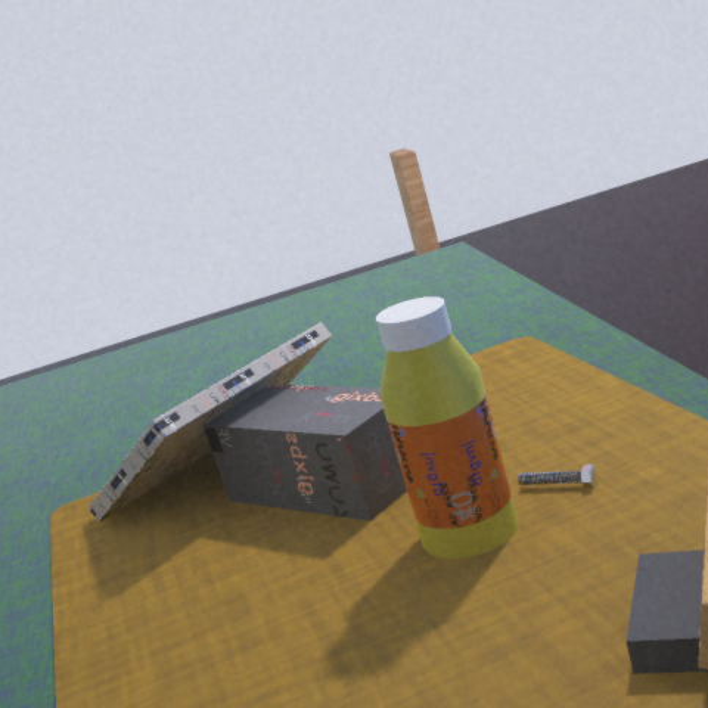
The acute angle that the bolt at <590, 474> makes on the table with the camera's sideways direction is 27°.
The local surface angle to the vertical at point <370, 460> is 0°.
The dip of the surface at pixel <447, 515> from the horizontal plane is 90°.
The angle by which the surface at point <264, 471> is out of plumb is 0°.
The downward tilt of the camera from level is 17°.
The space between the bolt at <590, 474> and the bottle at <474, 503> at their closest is 0.017 meters.
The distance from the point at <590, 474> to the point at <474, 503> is 0.066 meters.
